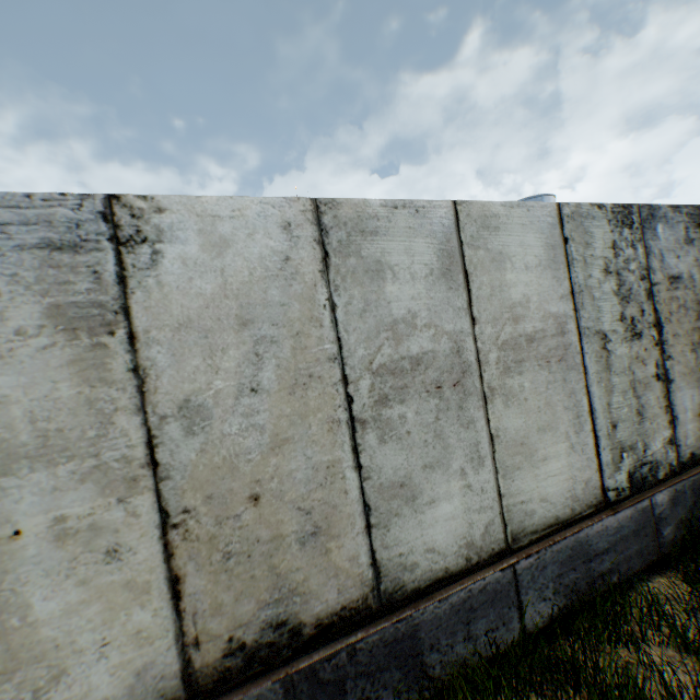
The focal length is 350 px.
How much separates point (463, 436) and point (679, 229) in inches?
150

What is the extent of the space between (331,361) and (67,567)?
5.94ft

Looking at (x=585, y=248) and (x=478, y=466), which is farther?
(x=585, y=248)

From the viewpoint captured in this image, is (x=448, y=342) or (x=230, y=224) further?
(x=448, y=342)

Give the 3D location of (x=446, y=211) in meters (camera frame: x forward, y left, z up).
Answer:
(2.85, -0.79, 1.13)

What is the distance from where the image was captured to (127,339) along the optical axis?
1981 millimetres

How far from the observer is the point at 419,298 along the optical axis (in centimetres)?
271

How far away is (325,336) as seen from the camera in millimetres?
2412

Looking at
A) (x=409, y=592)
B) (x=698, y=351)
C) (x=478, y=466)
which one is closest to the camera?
(x=409, y=592)

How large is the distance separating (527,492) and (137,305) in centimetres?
327

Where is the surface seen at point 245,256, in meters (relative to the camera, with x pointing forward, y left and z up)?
(2.25, 0.67, 0.60)

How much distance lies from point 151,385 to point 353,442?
132 cm

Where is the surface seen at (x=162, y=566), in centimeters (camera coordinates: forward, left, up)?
(198, 106, -122)

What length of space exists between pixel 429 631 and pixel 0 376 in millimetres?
3110

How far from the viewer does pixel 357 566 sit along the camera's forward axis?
94.5 inches

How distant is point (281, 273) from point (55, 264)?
3.98 feet

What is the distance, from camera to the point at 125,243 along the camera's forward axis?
2.00 m

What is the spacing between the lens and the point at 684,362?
3943 mm

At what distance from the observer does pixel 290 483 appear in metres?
2.27

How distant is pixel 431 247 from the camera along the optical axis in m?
2.78

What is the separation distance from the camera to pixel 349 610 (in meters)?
2.36

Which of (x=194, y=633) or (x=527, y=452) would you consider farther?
(x=527, y=452)

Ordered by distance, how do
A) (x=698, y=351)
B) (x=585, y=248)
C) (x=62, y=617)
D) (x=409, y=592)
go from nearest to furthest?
(x=62, y=617), (x=409, y=592), (x=585, y=248), (x=698, y=351)
